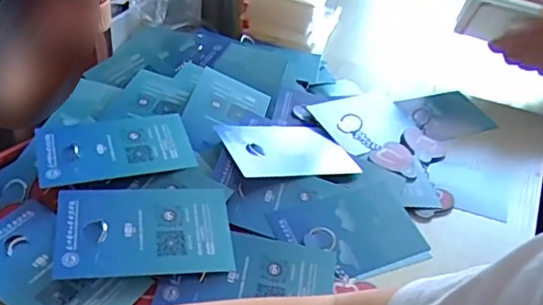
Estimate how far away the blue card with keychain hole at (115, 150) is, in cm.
52.2
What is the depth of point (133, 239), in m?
0.445
